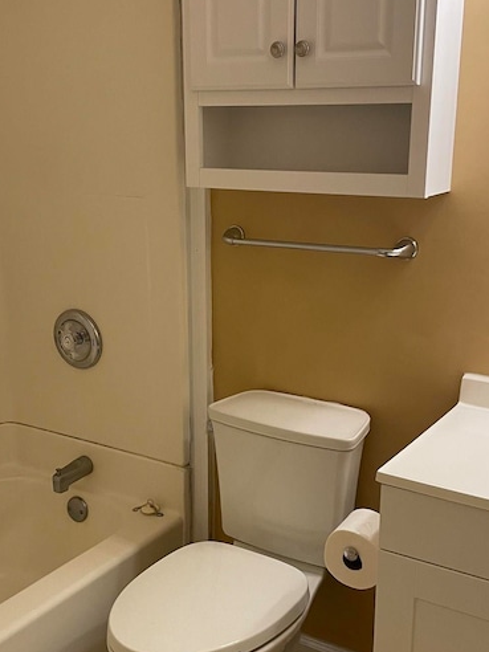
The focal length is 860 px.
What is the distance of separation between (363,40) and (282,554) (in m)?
1.19

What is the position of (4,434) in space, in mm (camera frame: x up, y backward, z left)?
(-335, -2622, 743)

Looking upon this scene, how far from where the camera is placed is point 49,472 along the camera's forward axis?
2.58 metres

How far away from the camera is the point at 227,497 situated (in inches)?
83.2

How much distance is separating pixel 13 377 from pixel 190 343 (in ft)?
2.20

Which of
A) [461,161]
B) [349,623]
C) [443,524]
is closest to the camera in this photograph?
[443,524]

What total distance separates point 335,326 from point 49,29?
107 centimetres

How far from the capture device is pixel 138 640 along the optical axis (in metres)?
1.65

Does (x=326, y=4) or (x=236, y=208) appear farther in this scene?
(x=236, y=208)

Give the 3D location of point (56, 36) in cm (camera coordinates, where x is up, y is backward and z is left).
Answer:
(75, -224, 49)

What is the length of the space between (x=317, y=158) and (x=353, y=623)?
1.18 meters

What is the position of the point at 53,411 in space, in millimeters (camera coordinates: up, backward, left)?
(-256, -2536, 571)

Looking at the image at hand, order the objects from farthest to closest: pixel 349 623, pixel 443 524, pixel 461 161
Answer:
pixel 349 623 → pixel 461 161 → pixel 443 524

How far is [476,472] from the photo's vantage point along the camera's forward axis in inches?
60.5

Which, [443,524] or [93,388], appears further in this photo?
[93,388]

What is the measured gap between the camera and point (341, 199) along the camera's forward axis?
197 centimetres

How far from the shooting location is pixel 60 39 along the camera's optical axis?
2240 millimetres

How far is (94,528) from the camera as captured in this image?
8.01 feet

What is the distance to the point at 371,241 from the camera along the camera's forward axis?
1.97 meters

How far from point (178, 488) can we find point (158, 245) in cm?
66

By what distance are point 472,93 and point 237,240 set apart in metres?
0.62

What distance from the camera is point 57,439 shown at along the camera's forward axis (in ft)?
8.33

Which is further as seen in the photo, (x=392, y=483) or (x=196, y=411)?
(x=196, y=411)
